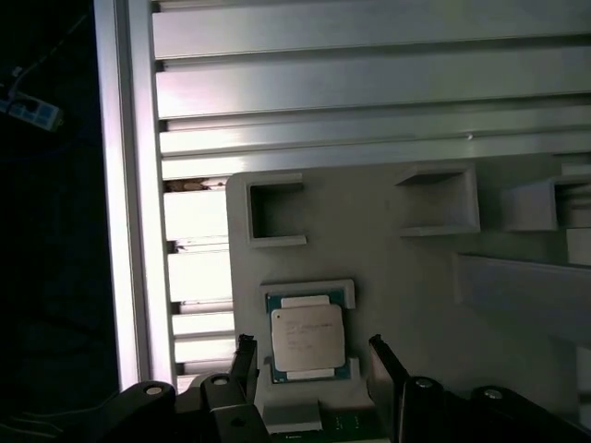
> Assess if pixel x=241, y=211 is at a larger distance from the camera than pixel x=382, y=409.
1) Yes
2) No
1) Yes
> Please tell me whether pixel x=153, y=245 or pixel x=537, y=205 is farther from the camera.
1) pixel x=537, y=205
2) pixel x=153, y=245
2) pixel x=153, y=245
> How much distance separates the camera from pixel x=329, y=224?
1) 344mm
2) 233mm
2) 233mm
> What is the Euclidean distance between pixel x=241, y=211 and pixel x=586, y=144?
1) 910mm
2) 233mm
3) 461mm
4) 118mm
2) 233mm
> How far away does pixel x=334, y=334 sit from the point where this was shot?
1) 217mm
2) 322mm
3) 146mm
4) 99mm
1) 217mm
> What distance separates pixel x=586, y=144 from the camera?
1) 241mm
2) 595mm
3) 379mm
4) 934mm
1) 241mm
